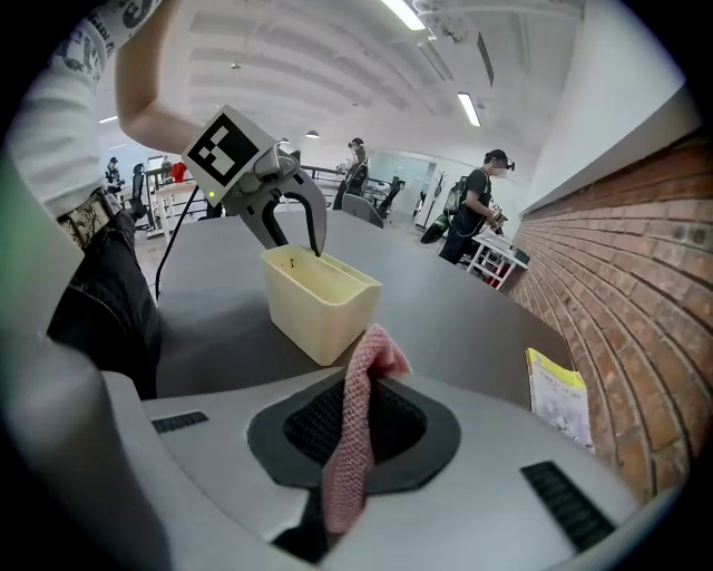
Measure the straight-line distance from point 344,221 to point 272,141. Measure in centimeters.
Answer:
Around 68.4 cm.
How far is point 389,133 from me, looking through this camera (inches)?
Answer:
Roughly 158.0 in from the viewpoint.
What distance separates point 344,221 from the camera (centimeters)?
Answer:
Estimated at 78.8 cm.
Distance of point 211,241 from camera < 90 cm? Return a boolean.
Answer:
True
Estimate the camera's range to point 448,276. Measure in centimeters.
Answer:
Maybe 50.8 cm.
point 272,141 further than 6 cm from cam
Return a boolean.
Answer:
True
